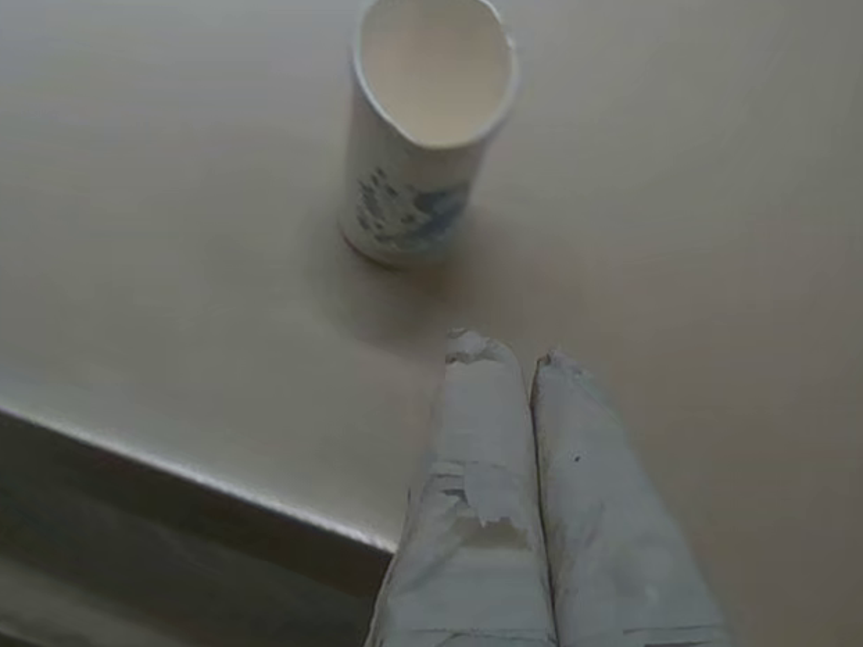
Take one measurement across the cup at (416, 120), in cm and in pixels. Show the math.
True size ≈ 5.4 cm
Edge pixels: (349, 116), (501, 127)
Size in the image = √((501 − 349)² + (127 − 116)²) = 152 px
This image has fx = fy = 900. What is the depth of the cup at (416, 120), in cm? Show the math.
Distance from the camera = focal length × true size ÷ size in the image = 900 × 5.4 ÷ 152 = 32.0 cm
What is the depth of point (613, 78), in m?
0.469
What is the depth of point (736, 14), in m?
0.514
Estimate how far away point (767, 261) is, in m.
0.433
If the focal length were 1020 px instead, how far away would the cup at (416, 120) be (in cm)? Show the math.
Distance from the camera = focal length × true size ÷ size in the image = 1020 × 5.4 ÷ 152 = 36.2 cm
